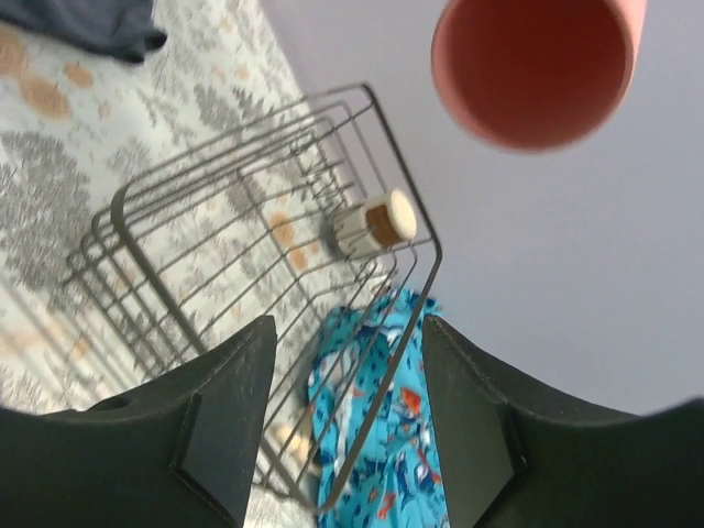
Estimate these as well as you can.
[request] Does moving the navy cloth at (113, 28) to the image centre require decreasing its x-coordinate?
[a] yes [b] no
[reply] [b]
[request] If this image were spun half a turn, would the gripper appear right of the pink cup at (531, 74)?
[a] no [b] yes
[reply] [b]
